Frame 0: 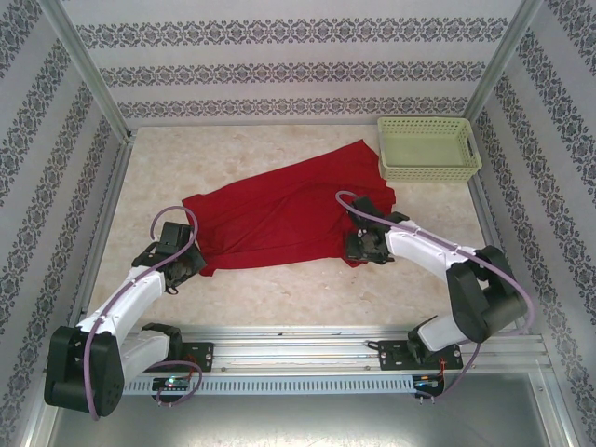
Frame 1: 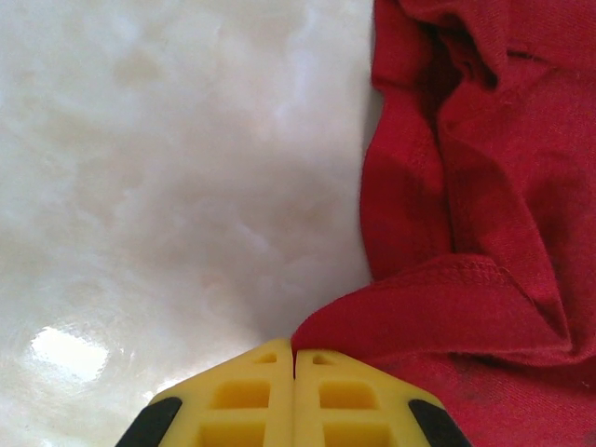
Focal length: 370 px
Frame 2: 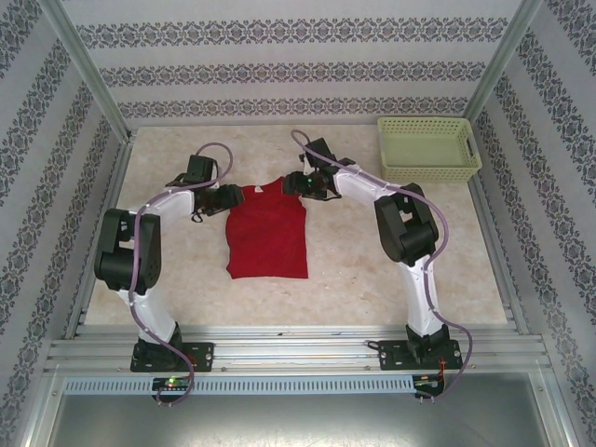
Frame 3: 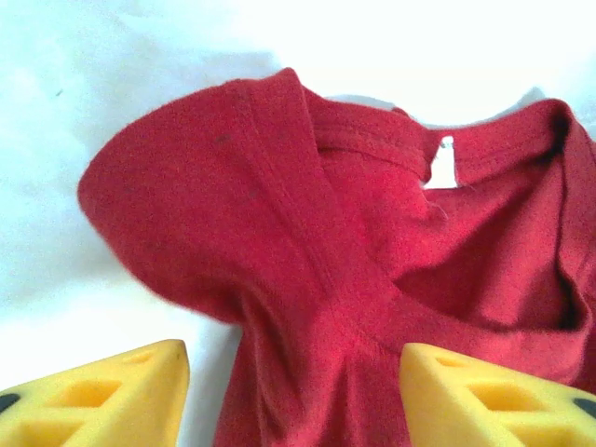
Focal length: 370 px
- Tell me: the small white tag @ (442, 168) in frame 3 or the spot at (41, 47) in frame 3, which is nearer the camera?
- the spot at (41, 47) in frame 3
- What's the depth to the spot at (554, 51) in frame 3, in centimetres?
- about 20.2 centimeters
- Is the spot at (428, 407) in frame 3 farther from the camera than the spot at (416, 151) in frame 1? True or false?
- false
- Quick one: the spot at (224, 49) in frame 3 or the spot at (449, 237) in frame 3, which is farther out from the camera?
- the spot at (449, 237) in frame 3
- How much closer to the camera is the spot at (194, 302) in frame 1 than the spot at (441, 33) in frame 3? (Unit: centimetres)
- 5.0 centimeters
